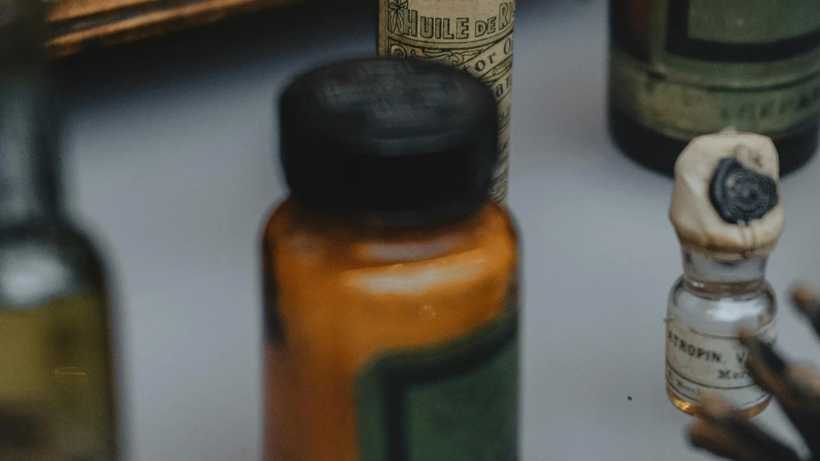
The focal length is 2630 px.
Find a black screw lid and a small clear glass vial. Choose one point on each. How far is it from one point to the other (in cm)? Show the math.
Black screw lid: at (389, 139), depth ≈ 46.8 cm
Small clear glass vial: at (722, 266), depth ≈ 52.3 cm
Offset across the image ≈ 7.1 cm
Depth offset = 52.3 − 46.8 = 5.5 cm
Total distance = √(offset across the image² + depth offset²) = √(7.1² + 5.5²) = 9.0 cm
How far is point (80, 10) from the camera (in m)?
0.61
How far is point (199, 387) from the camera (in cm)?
55.0
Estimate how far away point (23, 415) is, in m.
0.45
